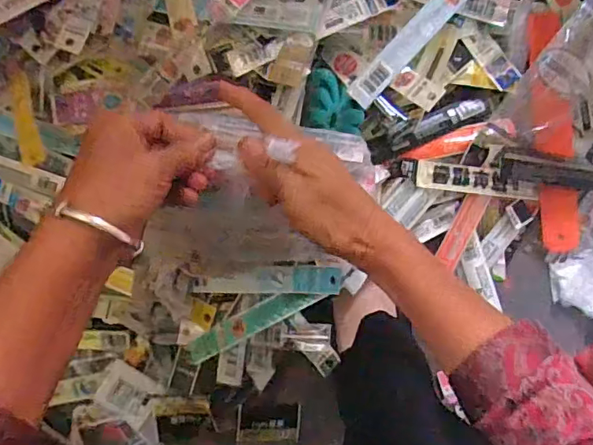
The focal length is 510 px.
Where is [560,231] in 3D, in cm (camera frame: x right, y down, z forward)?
(27.1, 0.9, 50.8)

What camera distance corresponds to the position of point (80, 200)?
28.5 centimetres

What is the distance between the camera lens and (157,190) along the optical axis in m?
0.307

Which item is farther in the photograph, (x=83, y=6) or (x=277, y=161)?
(x=83, y=6)

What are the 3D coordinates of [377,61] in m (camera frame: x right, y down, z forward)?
(0.074, -0.147, 0.461)

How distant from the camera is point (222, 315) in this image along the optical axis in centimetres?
50.0

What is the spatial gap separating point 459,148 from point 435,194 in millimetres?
50

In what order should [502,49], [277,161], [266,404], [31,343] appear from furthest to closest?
[266,404], [502,49], [277,161], [31,343]

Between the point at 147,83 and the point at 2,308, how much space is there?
0.933 feet

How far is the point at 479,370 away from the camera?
292 mm

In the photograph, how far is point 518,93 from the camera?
47.6 centimetres

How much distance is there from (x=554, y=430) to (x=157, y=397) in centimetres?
40.3

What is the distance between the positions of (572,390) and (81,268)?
0.275m

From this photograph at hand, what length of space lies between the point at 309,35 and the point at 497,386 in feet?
1.040

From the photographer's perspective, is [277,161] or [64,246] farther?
[277,161]

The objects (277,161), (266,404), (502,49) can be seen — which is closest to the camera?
(277,161)

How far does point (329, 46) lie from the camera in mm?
492

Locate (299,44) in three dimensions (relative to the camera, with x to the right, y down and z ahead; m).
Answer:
(0.003, -0.152, 0.435)

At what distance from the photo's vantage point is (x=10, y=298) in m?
0.251

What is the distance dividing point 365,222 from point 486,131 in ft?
0.783

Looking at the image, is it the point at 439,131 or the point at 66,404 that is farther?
the point at 66,404

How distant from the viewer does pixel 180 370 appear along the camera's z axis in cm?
52.3

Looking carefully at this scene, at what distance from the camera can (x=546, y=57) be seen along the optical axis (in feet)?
1.463
